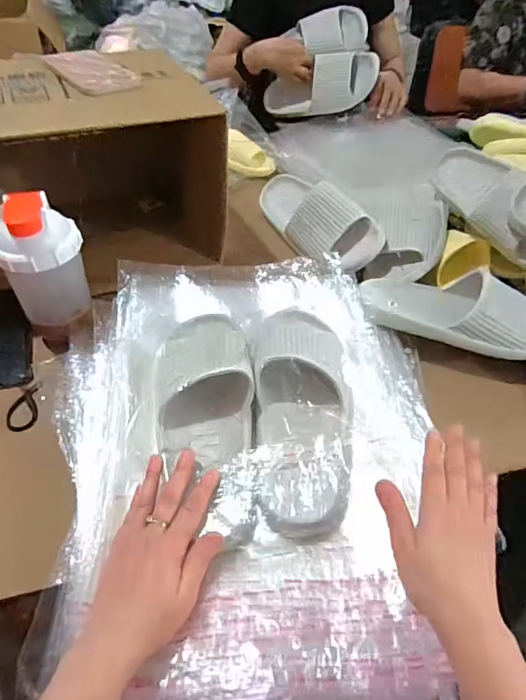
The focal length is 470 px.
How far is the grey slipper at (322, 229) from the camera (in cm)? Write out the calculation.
Opposite edges: (269, 180), (370, 263)
Real size across the line of sight ≈ 22.3 cm
Size in the image = √((370 - 269)² + (263 - 180)²) = 131 px
Depth = focal length · real size / size in the image = 470 · 22.3 / 131 = 80.0 cm
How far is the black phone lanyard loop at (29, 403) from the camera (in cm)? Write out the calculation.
Opposite edges: (23, 388), (23, 432)
Real size across the line of sight ≈ 5.2 cm
Size in the image = 432 - 388 = 44 px
Depth = focal length · real size / size in the image = 470 · 5.2 / 44 = 55.5 cm
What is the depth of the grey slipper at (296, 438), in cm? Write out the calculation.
Opposite edges: (299, 310), (308, 539)
Real size across the line of sight ≈ 24.2 cm
Size in the image = √((308 - 299)² + (539 - 310)²) = 229 px
Depth = focal length · real size / size in the image = 470 · 24.2 / 229 = 49.7 cm
